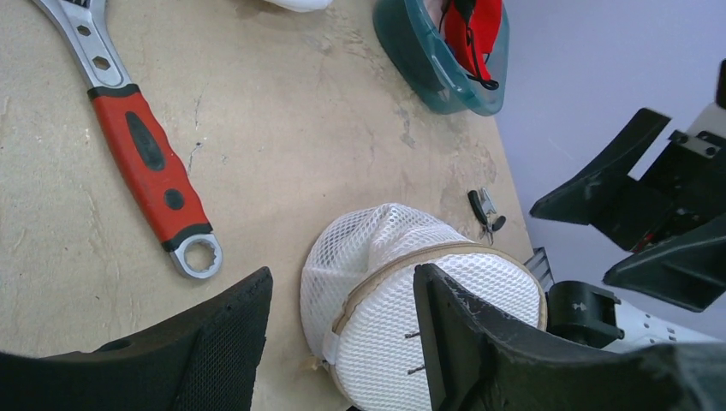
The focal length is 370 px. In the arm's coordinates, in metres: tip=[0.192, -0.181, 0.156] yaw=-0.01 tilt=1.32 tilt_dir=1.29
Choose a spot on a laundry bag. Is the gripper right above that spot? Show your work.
Laundry bag: at (384, 239)
Spot straight below the gripper: (193, 302)
Error right in the image ~ 0.100 m
Error up in the image ~ 0.048 m
Image right, in the arm's axes = (cos(yaw), sin(yaw)) = (cos(-0.01), sin(-0.01)) = (1.000, -0.010)
Image up, in the arm's axes = (-sin(yaw), cos(yaw)) = (0.010, 1.000)
Move = error right * image right + error up * image up = 0.100 * (1.000, -0.010) + 0.048 * (0.010, 1.000) = (0.100, 0.047) m
Goal = tip + move = (0.192, -0.181) + (0.100, 0.047) = (0.292, -0.134) m
Length of the move = sqrt(0.100**2 + 0.047**2) = 0.110 m
Lined up (within 0.02 m)? 0.110 >= 0.02, so no
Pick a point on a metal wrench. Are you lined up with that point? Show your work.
Metal wrench: at (150, 164)
Spot straight below the gripper: (193, 302)
Error right in the image ~ -0.048 m
Error up in the image ~ 0.079 m
Image right, in the arm's axes = (cos(yaw), sin(yaw)) = (cos(-0.01), sin(-0.01)) = (1.000, -0.010)
Image up, in the arm's axes = (-sin(yaw), cos(yaw)) = (0.010, 1.000)
Move = error right * image right + error up * image up = -0.048 * (1.000, -0.010) + 0.079 * (0.010, 1.000) = (-0.047, 0.079) m
Goal = tip + move = (0.192, -0.181) + (-0.047, 0.079) = (0.145, -0.102) m
Length of the move = sqrt((-0.047)**2 + 0.079**2) = 0.092 m
Lined up (within 0.02 m)? 0.092 >= 0.02, so no
